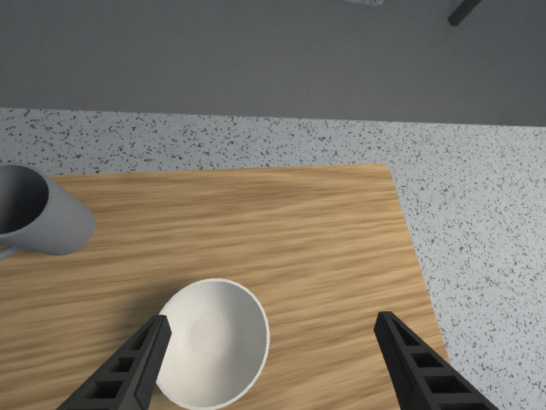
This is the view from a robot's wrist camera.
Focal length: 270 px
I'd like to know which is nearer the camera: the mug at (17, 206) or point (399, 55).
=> the mug at (17, 206)
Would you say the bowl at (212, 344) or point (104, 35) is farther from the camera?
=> point (104, 35)
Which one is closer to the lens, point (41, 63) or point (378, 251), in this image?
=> point (378, 251)
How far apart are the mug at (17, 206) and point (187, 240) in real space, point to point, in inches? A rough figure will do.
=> about 7 inches
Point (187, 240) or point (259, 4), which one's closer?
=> point (187, 240)
